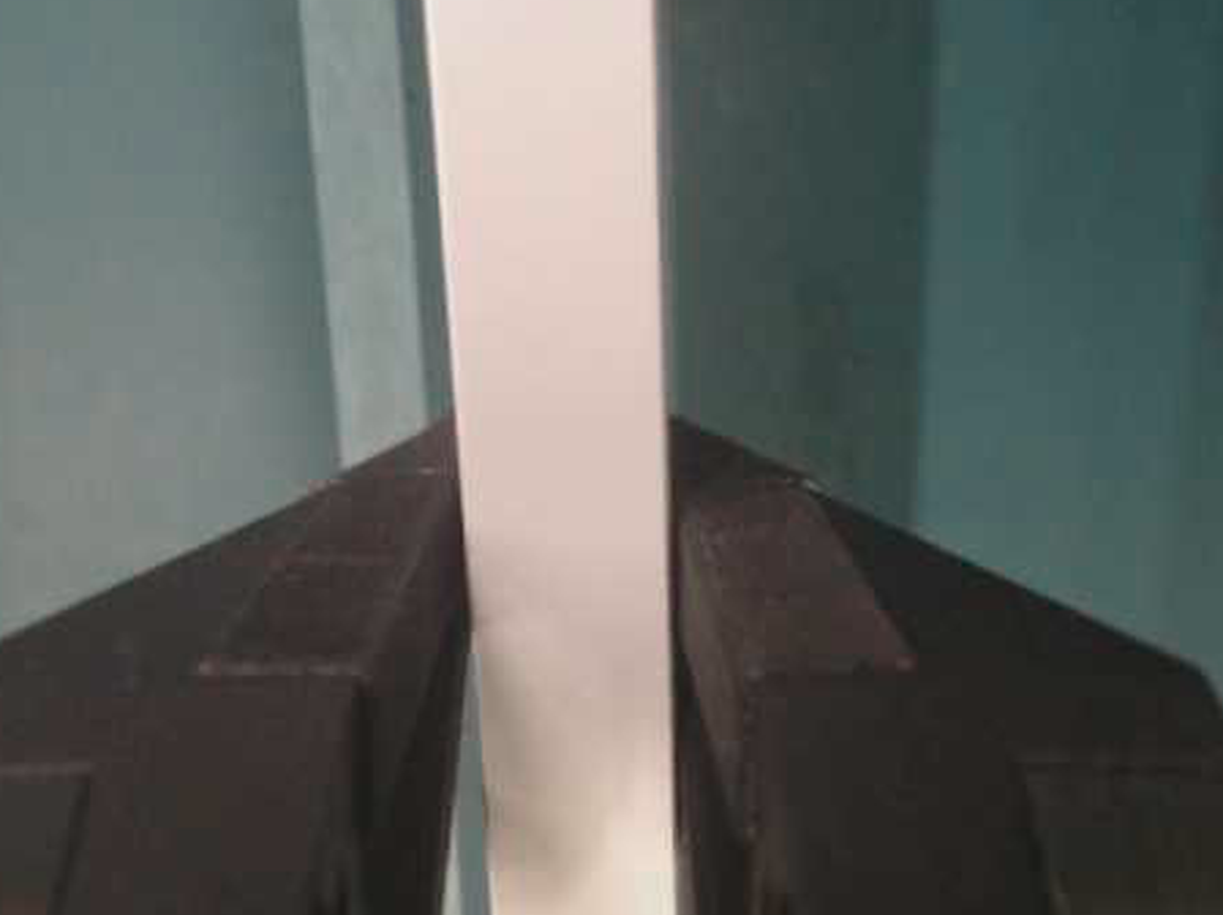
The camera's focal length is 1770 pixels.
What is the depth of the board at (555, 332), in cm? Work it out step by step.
True span: about 1.4 cm
Edges: (451, 336), (663, 328)
Apparent span = sqrt((663 - 451)^2 + (336 - 328)^2) = 212 px
Depth = focal length * true span / apparent span = 1770 * 1.4 / 212 = 11.7 cm
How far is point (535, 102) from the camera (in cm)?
11.5
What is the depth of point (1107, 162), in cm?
21.9
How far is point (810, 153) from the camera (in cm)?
22.0
